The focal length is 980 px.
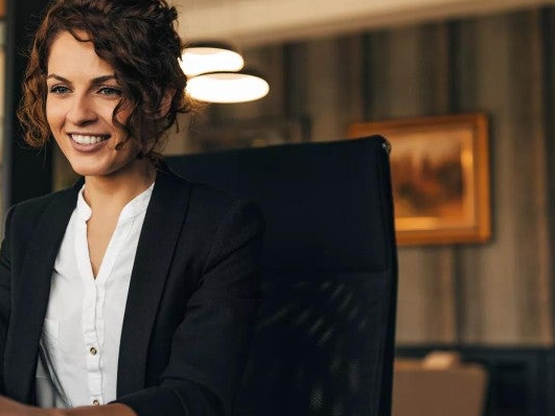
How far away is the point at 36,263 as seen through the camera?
1.32 meters

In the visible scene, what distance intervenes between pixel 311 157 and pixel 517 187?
477 cm

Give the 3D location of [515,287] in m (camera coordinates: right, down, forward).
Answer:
(1.42, 0.48, 6.02)

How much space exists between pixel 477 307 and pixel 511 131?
3.59ft

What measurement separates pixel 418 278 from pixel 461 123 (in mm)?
1000

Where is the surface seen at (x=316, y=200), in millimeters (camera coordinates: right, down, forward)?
(57, -12, 1465)

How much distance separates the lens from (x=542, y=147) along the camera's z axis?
6.02 meters

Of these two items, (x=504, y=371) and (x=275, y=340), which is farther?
(x=504, y=371)

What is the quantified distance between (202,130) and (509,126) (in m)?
2.07

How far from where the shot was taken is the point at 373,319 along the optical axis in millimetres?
1376

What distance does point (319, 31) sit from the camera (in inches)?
257

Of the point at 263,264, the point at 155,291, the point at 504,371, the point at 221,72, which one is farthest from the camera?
the point at 504,371

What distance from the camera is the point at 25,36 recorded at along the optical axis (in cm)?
294

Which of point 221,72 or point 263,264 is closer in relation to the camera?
point 263,264

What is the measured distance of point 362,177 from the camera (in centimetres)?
144

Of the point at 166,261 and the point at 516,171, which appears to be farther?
the point at 516,171

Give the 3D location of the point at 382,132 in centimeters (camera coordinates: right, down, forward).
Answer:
(66, -48, 633)

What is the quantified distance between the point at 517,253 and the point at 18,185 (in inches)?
152

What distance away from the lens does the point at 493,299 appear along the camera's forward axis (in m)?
6.07

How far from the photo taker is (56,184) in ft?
24.0

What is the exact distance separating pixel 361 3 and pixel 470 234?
5.20 feet

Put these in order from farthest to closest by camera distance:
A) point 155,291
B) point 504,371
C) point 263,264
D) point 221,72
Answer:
point 504,371 > point 221,72 > point 263,264 > point 155,291

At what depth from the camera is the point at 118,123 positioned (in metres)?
1.34
